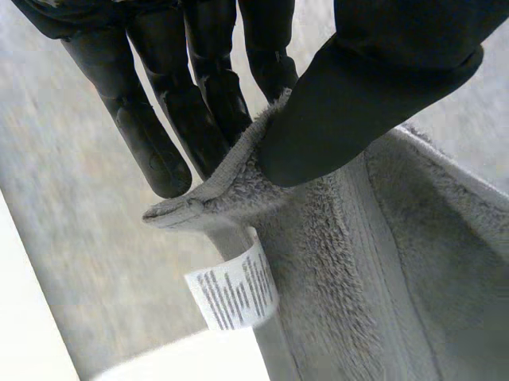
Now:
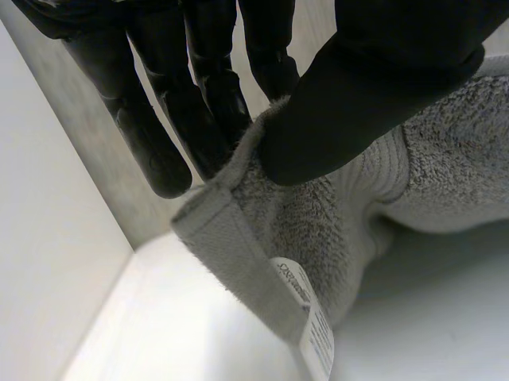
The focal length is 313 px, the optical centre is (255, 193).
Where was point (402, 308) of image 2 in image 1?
out of view
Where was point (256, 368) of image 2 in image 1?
out of view
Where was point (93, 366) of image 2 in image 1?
out of view
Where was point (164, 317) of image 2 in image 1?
out of view
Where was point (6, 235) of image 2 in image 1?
out of view
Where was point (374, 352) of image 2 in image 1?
out of view
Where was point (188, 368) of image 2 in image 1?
out of view
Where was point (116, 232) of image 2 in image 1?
[65, 364]
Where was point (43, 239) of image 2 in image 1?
out of view
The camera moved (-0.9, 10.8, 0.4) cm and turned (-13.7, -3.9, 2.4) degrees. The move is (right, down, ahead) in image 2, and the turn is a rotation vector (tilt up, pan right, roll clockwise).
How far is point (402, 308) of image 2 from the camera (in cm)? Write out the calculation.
Same point in image 1: out of view, so can't triangulate
Depth ≈ 28.0 cm
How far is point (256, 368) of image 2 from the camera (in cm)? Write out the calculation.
Same point in image 1: out of view, so can't triangulate
Depth ≈ 28.7 cm
